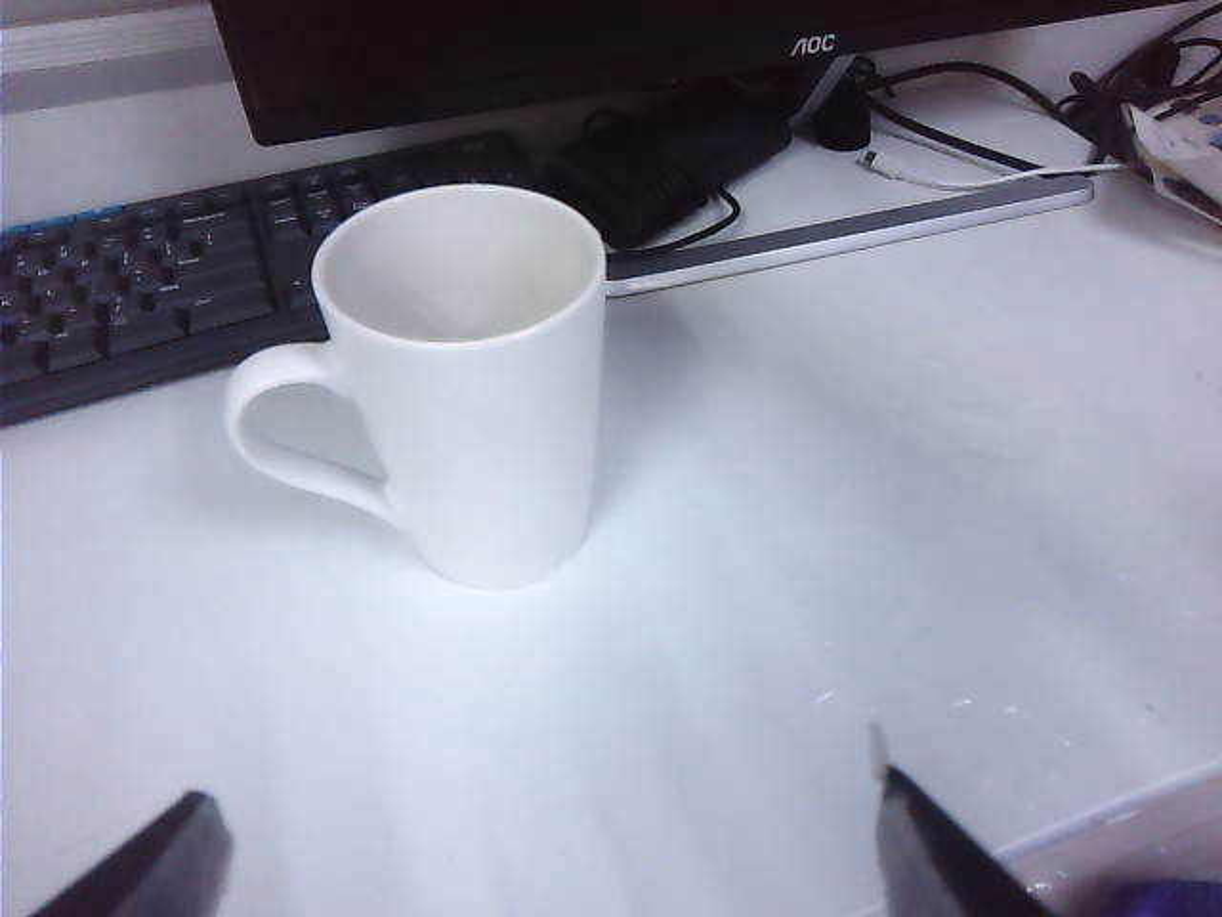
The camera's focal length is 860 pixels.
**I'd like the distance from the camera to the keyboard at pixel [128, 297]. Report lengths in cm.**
about 40.4 cm

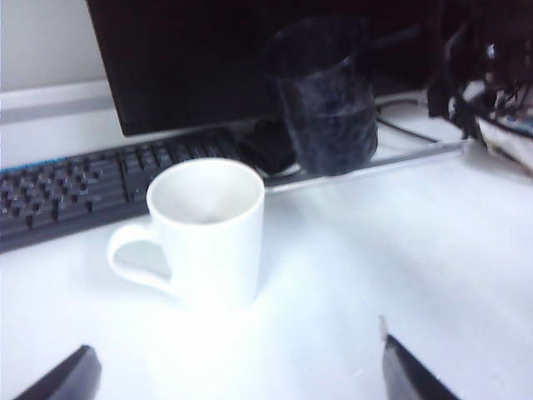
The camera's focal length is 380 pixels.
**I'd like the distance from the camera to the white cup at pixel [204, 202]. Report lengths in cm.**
about 32.9 cm

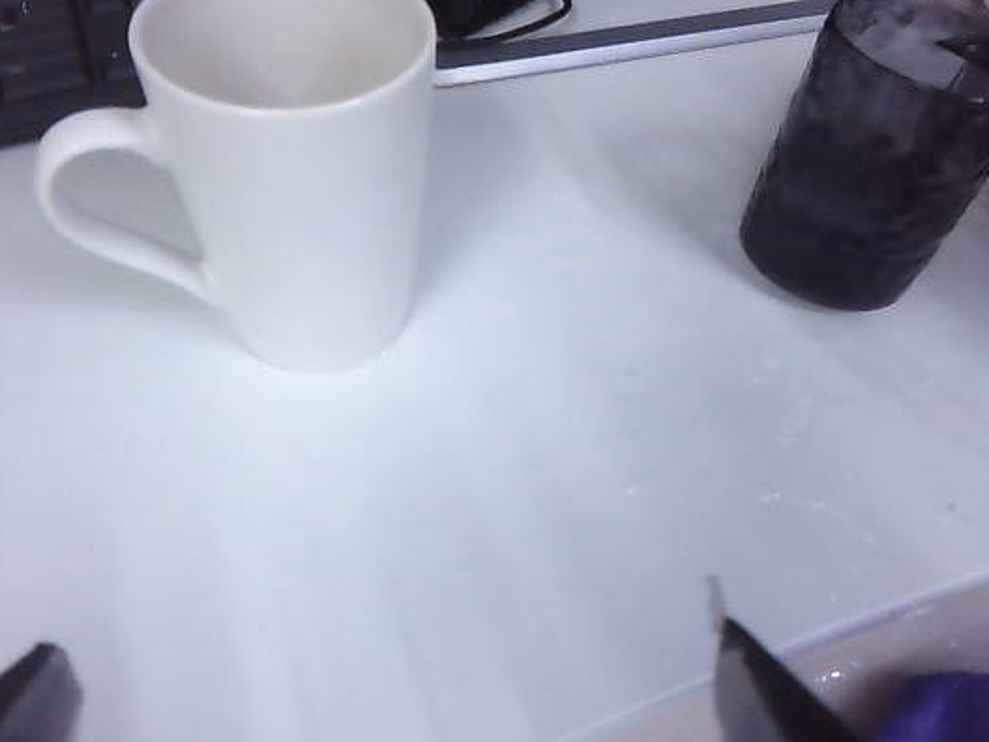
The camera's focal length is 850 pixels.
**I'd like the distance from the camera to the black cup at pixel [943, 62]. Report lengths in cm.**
about 30.6 cm

